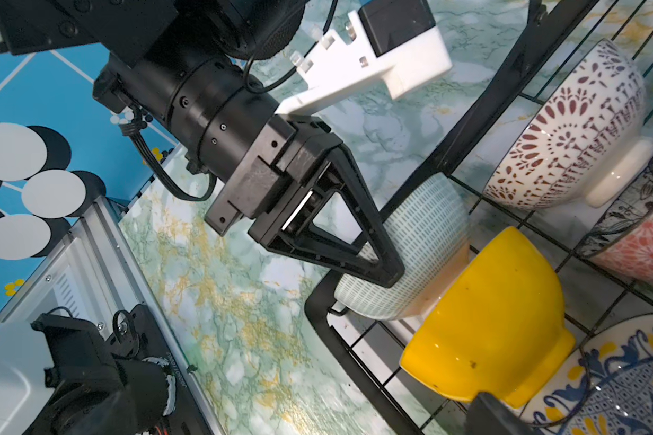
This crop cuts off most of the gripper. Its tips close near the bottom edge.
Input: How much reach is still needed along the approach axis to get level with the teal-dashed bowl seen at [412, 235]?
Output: 0.128 m
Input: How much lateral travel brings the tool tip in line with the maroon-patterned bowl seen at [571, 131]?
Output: 0.156 m to the right
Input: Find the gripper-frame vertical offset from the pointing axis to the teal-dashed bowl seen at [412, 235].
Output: 0.023 m down
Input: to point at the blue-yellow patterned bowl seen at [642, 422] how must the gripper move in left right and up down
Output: 0.193 m to the right; 0.098 m down
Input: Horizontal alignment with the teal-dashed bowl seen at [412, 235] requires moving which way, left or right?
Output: Right
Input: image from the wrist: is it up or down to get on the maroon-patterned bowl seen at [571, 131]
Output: Up
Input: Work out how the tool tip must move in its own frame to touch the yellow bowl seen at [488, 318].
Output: 0.103 m to the right; 0.043 m down; 0.083 m forward
